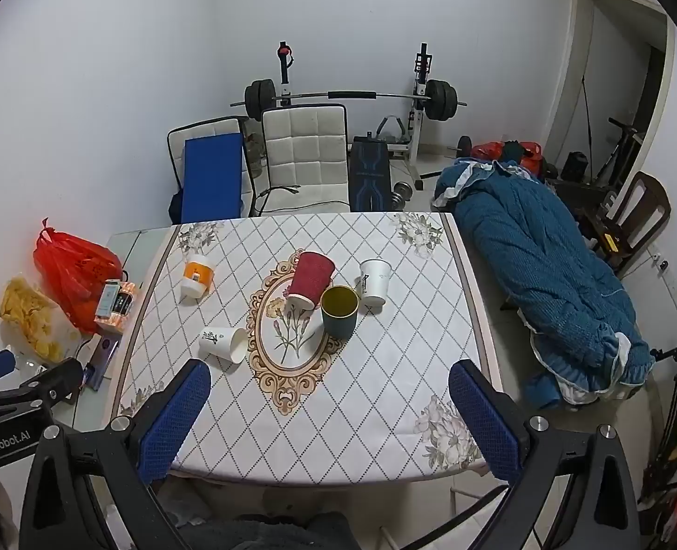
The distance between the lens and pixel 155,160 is 1.08 metres.
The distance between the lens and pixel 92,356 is 0.54 metres.
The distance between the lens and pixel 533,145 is 1.96 metres.
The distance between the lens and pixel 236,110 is 1.94 metres.
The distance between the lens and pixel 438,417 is 0.49 metres.
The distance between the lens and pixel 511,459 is 0.06 metres.
